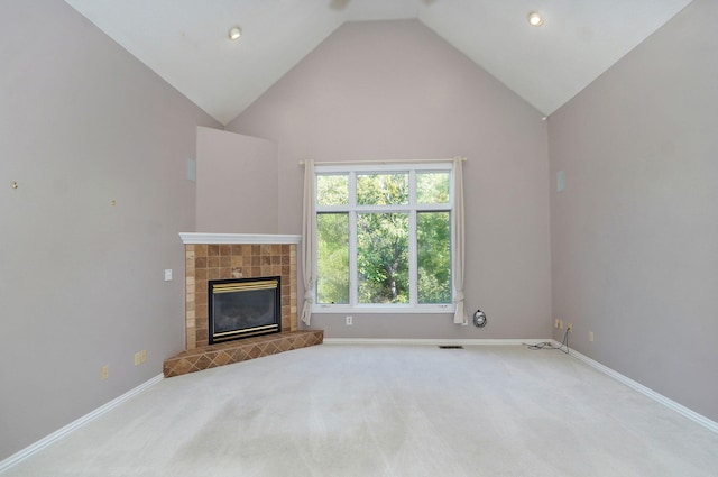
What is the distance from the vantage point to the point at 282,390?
3127 millimetres

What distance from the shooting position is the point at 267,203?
4.68 meters

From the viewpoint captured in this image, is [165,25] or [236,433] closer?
[236,433]

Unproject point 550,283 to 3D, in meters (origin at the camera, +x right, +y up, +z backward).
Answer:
(2.54, -0.60, -4.59)

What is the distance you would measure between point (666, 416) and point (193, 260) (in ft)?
15.0

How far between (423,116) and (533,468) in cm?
405

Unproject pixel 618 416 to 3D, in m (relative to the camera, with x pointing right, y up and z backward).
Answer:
(1.94, -1.33, -2.58)

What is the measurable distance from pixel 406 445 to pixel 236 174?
3.58m

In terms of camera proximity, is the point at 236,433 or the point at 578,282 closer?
the point at 236,433

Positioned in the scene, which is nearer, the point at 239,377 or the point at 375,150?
the point at 239,377

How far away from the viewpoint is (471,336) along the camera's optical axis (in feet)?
15.2

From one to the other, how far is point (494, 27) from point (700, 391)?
12.8 feet

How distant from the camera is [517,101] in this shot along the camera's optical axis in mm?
4664

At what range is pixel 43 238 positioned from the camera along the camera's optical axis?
7.65ft

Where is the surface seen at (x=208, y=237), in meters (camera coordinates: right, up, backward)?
(-1.76, 0.01, -4.04)

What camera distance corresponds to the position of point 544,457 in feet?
6.87

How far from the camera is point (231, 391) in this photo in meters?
3.11

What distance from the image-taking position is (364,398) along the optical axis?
9.62ft

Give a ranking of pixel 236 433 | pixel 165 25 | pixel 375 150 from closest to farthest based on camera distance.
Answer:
pixel 236 433 < pixel 165 25 < pixel 375 150

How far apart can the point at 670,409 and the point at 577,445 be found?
1.13 metres

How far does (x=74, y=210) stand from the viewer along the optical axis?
258cm

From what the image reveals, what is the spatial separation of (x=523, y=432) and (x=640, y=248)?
198cm

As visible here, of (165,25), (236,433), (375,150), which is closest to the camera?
(236,433)
